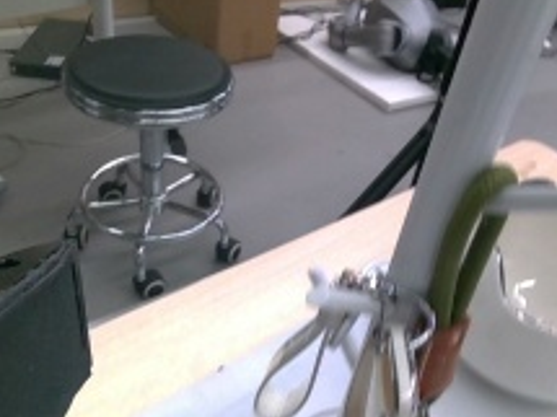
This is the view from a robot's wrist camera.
How far from the camera would you say pixel (104, 45) is? Use mm. A rough figure will do. Number only. -> 1135
What's the distance to pixel (190, 275) from the camera position? Use mm. A rough figure will do. Number only. -> 1246
Could you tell me how far apart pixel (459, 216) and pixel (53, 58) really are? Use mm. A rough figure will do. Number only. -> 2048
Distance of pixel (459, 216) from the lens? Use mm. A rough figure will do. Number only. -> 172
